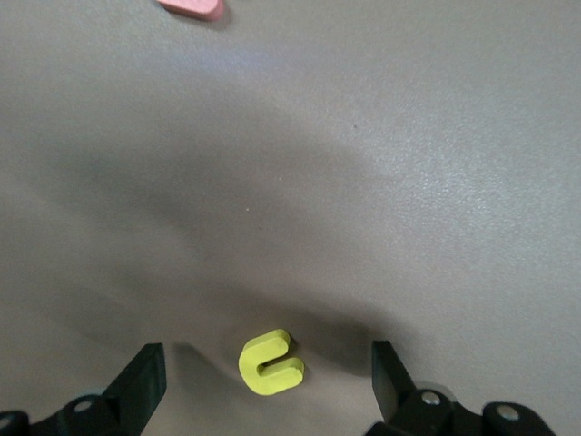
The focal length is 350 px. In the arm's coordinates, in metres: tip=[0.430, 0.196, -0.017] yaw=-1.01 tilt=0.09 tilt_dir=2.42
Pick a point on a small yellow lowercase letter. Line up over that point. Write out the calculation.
Small yellow lowercase letter: pixel (251, 364)
Spot straight below the gripper: (269, 347)
Gap right in the image ≈ -0.005 m
Gap up in the image ≈ 0.002 m
Image right, in the arm's axes = (cos(yaw), sin(yaw)) = (cos(-1.01), sin(-1.01)) = (0.532, -0.847)
Image up, in the arm's axes = (-sin(yaw), cos(yaw)) = (0.847, 0.532)
Move = gap right * image right + gap up * image up = -0.005 * (0.532, -0.847) + 0.002 * (0.847, 0.532) = (-0.001, 0.005) m
Goal = tip + move = (0.430, 0.196) + (-0.001, 0.005) = (0.429, 0.201) m
Length of the move = sqrt((-0.001)^2 + 0.005^2) = 0.005 m
Lined up before moving (within 0.02 m)? 0.005 < 0.02, so yes
